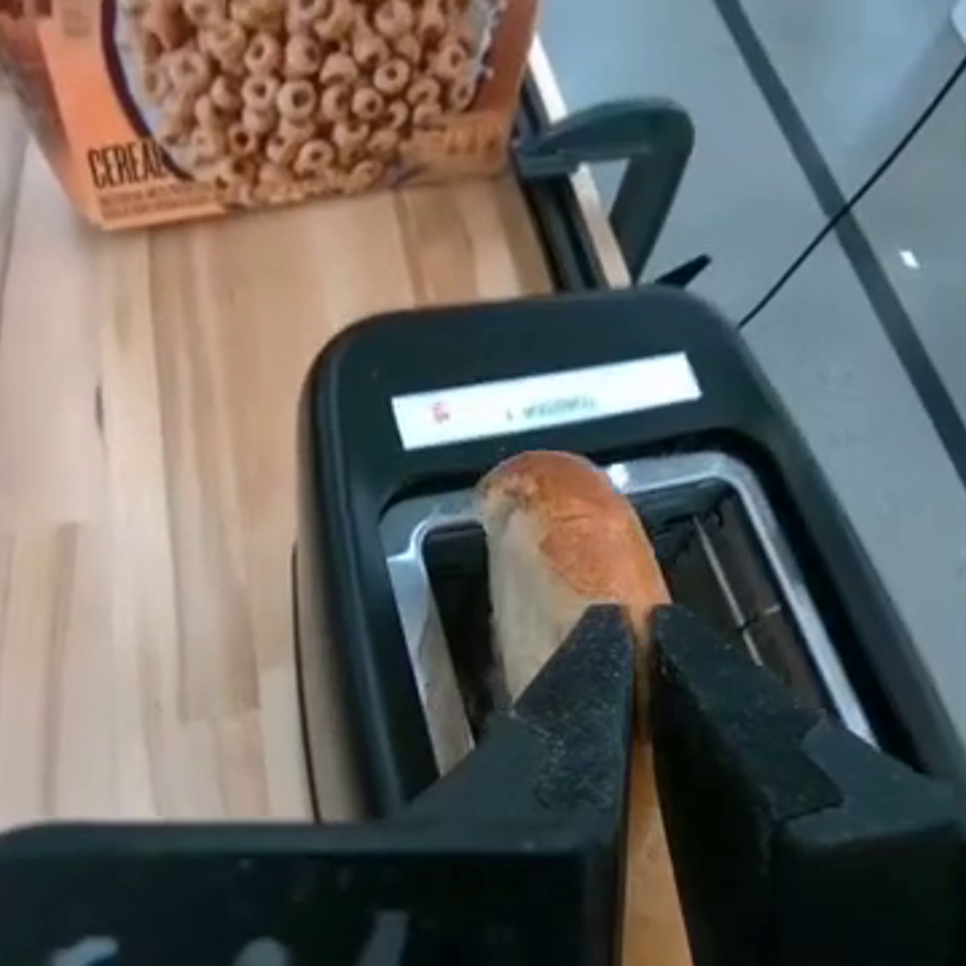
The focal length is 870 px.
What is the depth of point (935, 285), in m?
1.767
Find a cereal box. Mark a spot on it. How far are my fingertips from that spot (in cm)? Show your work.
Where the fingertips would meet: at (645, 638), depth ≈ 10.9 cm
Cereal box: at (213, 105), depth ≈ 35.6 cm
Ahead = object depth - fingertip depth = 35.6 - 10.9 = 24.7 cm
Right of the fingertips ≈ -15.3 cm
Down from the fingertips ≈ -17.6 cm
Straight-line distance = sqrt(ahead^2 + right^2 + down^2) = sqrt(24.7^2 + (-15.3)^2 + (-17.6)^2) = 34.0 cm
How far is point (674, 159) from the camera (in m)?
0.463
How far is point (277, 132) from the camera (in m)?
0.376
